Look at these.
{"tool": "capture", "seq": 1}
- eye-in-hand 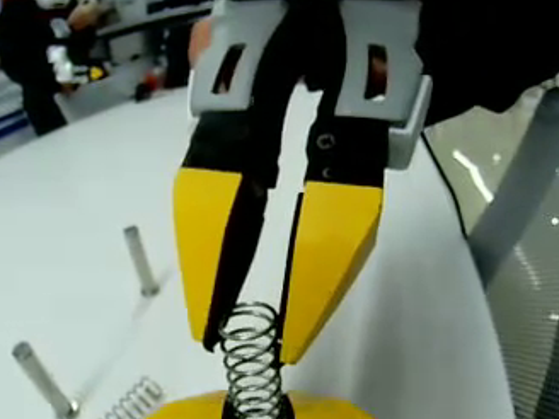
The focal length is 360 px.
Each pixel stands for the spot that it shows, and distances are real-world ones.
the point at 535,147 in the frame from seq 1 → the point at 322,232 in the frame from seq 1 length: 26.1cm.
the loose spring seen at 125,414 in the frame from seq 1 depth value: 16.4cm.
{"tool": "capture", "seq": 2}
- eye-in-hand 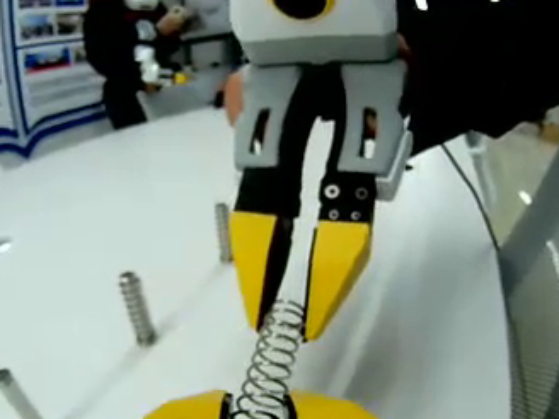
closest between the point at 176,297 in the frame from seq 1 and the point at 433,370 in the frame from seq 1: The point at 433,370 in the frame from seq 1.
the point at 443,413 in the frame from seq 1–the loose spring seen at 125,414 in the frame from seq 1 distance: 17.5cm.
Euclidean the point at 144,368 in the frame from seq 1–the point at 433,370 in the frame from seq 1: 17.8cm.
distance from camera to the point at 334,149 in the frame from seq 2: 15.5cm.
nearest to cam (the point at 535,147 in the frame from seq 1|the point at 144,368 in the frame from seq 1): The point at 144,368 in the frame from seq 1.
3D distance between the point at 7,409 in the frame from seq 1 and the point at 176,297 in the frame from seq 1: 15.6cm.
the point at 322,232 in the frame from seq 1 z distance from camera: 8.6cm.
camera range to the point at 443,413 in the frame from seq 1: 15.7cm.
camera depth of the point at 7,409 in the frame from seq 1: 15.7cm.
